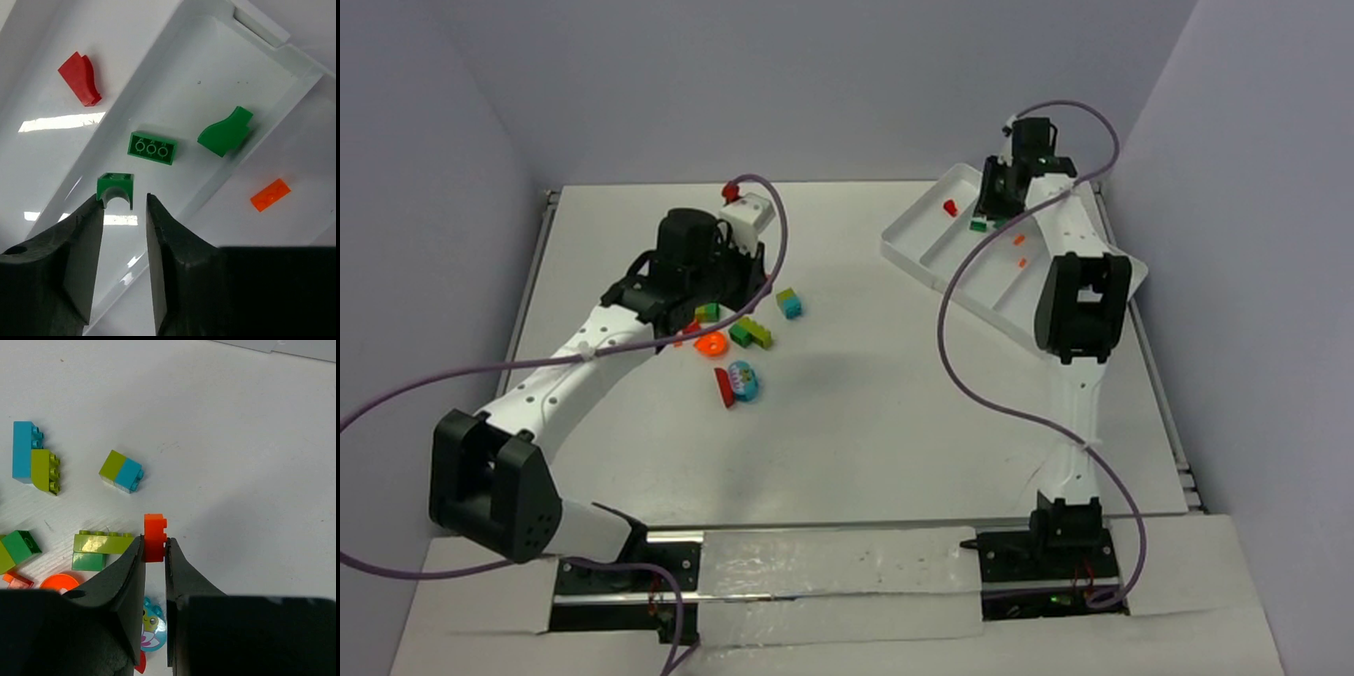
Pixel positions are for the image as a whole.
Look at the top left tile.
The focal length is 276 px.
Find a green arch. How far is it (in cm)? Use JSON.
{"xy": [115, 186], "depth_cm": 15.0}
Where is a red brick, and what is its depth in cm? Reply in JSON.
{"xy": [80, 78], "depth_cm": 18.6}
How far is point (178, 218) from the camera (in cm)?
20.2
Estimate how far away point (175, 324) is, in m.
0.06
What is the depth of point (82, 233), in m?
0.09
